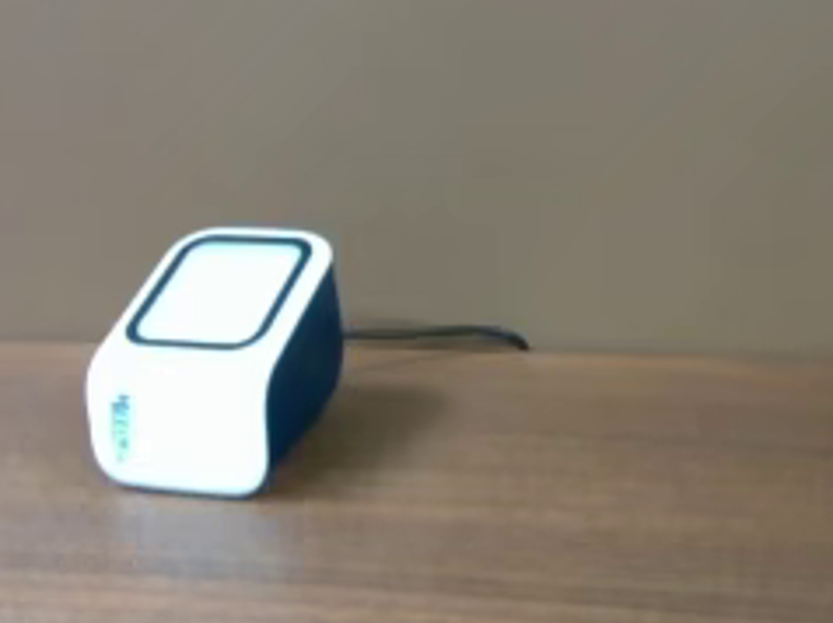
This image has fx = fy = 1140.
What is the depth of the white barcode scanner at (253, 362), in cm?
51.7
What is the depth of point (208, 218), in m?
0.64
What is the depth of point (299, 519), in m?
0.49
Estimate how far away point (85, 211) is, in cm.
64.9
